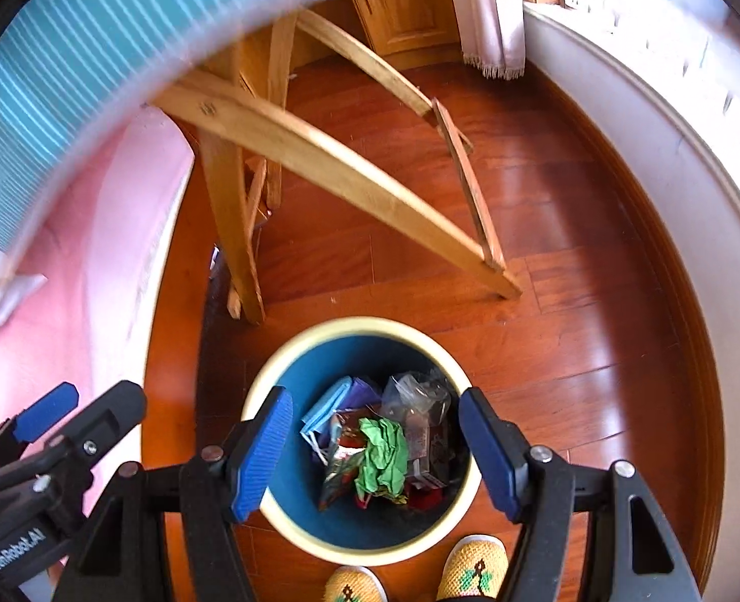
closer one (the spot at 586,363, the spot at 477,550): the spot at 477,550
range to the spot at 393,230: 64.5 centimeters
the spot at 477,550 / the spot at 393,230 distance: 62.0 centimeters
